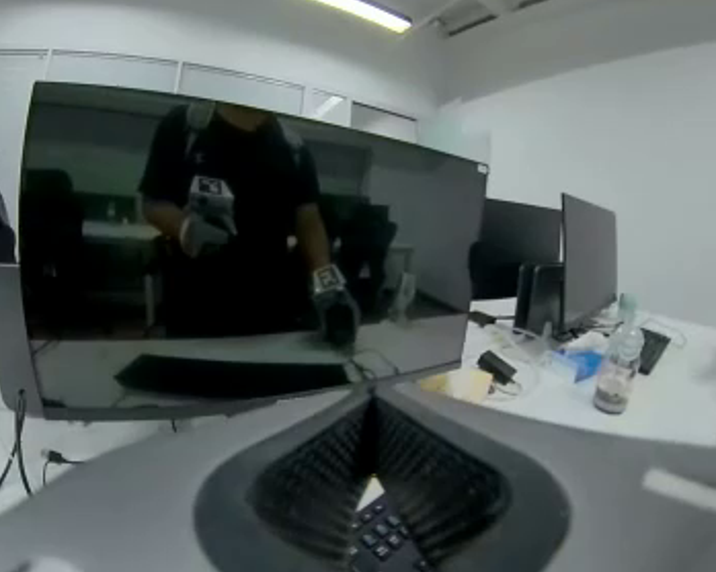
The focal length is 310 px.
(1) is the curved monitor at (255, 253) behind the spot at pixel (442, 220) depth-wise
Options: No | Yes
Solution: No
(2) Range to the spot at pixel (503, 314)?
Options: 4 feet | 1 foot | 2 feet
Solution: 4 feet
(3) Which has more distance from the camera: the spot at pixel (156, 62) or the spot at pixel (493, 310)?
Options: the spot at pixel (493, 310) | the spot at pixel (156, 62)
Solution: the spot at pixel (156, 62)
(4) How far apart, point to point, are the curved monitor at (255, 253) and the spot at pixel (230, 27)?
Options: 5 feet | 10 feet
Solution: 10 feet
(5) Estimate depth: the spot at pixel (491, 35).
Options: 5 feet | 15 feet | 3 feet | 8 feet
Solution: 8 feet
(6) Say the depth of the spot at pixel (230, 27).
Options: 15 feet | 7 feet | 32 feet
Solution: 7 feet
